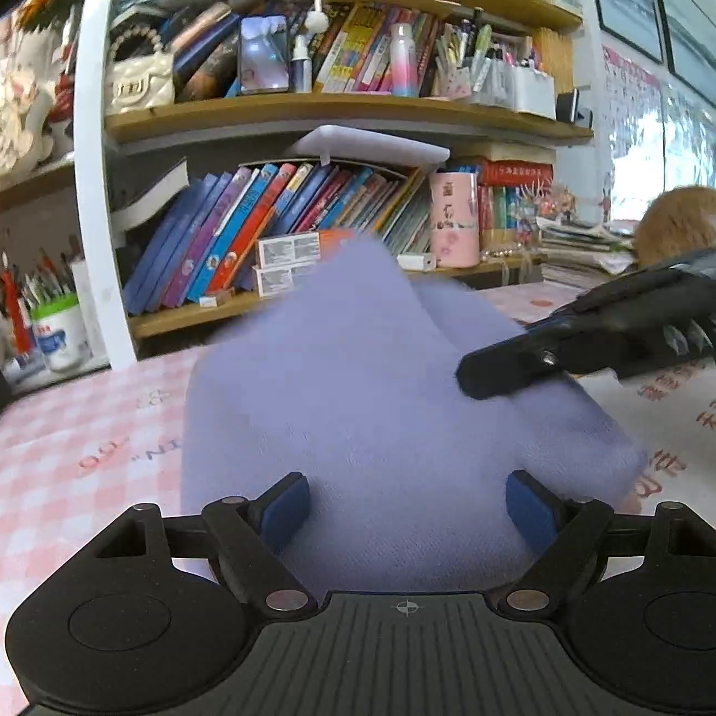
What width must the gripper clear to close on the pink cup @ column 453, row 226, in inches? 3.2 in
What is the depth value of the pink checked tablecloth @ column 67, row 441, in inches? 11.1 in
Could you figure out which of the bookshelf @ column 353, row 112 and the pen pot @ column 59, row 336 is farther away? the bookshelf
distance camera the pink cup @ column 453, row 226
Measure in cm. 63.7 cm
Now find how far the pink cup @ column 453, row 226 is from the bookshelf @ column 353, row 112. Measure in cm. 25.0 cm
